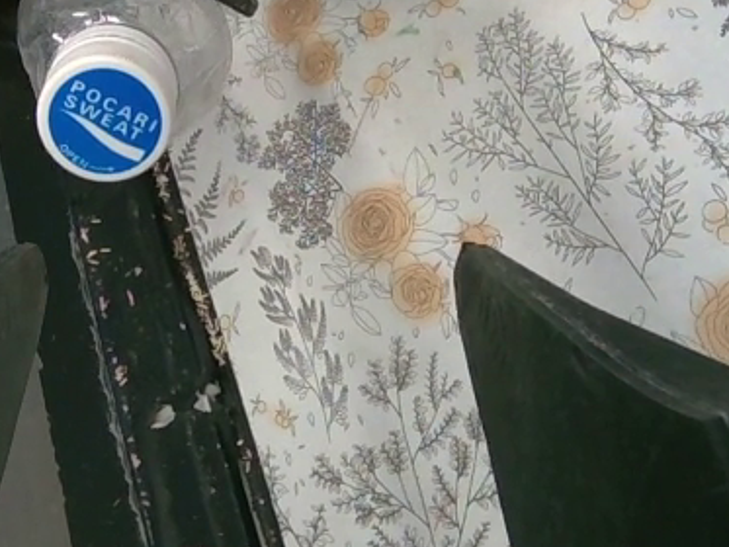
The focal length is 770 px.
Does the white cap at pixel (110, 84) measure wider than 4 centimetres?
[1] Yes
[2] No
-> 2
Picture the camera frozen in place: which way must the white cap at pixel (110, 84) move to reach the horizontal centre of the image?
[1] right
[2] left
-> 1
